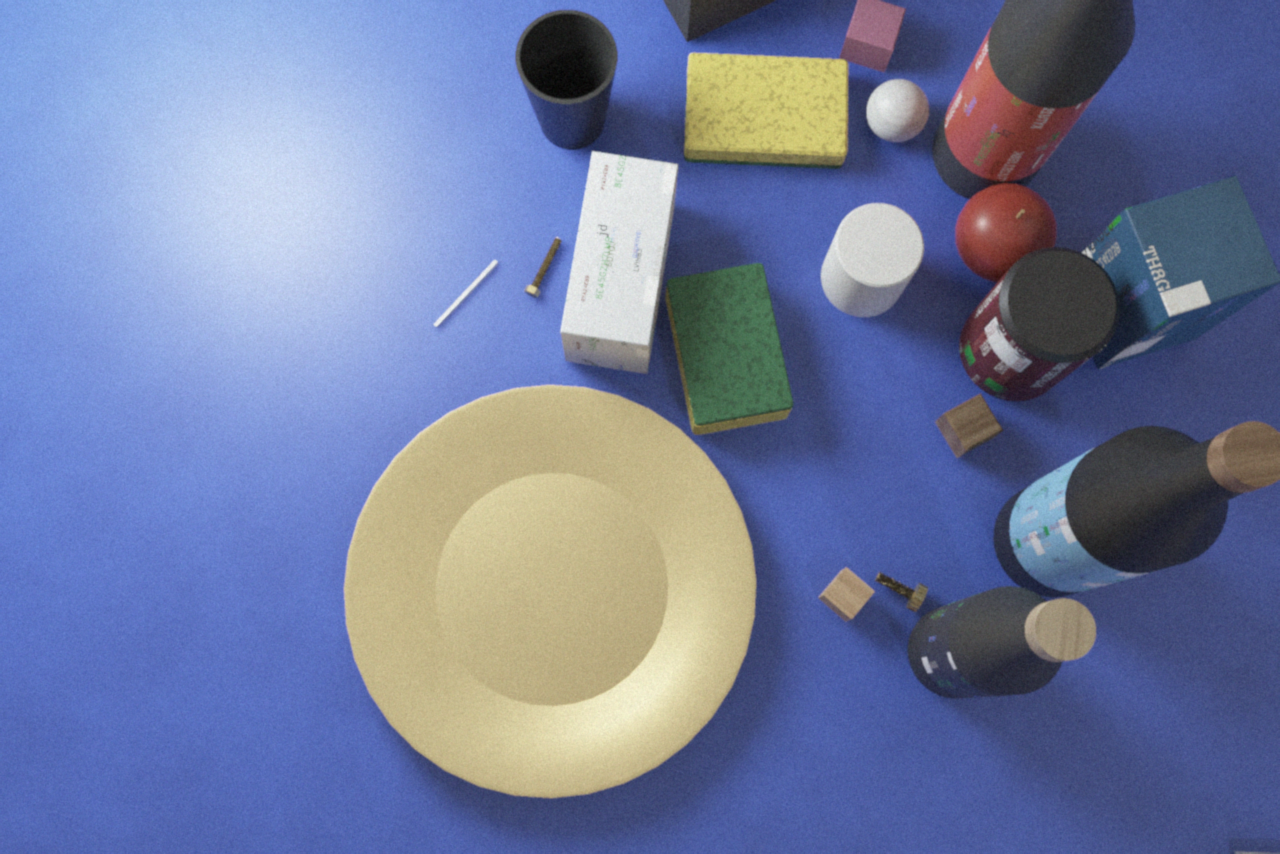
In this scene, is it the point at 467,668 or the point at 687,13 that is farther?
the point at 687,13

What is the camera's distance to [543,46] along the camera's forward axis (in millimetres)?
898

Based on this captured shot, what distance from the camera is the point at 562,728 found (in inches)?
33.90

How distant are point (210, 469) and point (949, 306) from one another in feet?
1.693

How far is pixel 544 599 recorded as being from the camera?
0.883m

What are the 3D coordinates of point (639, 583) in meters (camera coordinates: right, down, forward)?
(0.000, 0.103, 0.885)

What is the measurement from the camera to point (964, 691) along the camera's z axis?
799 mm

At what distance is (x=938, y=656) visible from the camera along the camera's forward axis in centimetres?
79.7

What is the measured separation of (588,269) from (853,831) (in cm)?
39.7

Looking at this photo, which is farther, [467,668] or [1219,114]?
[1219,114]

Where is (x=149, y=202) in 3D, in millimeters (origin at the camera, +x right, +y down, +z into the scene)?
(-344, -157, 942)

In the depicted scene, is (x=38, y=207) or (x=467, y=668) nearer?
(x=467, y=668)

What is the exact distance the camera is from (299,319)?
92.6 cm

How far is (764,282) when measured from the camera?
2.944 ft

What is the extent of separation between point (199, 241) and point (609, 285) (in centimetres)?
30.0

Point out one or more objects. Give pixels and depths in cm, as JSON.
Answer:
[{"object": "bottle", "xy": [998, 643], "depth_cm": 71.2}, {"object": "sponge", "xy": [766, 111], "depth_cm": 93.4}]

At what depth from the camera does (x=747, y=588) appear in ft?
2.846

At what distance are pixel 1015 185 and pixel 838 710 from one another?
367mm
